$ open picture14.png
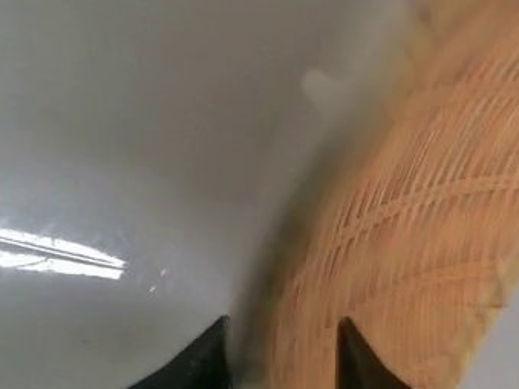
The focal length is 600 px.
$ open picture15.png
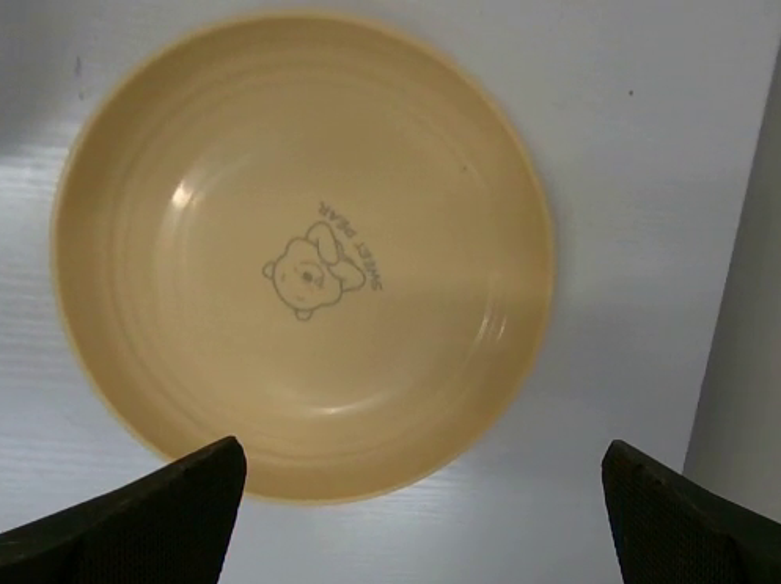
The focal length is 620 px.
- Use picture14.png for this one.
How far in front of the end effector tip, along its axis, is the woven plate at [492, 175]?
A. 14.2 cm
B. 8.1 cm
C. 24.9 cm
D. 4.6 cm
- B
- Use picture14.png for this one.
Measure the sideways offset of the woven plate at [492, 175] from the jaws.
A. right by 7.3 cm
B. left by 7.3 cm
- A
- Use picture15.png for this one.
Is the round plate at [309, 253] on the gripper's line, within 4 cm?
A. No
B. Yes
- A
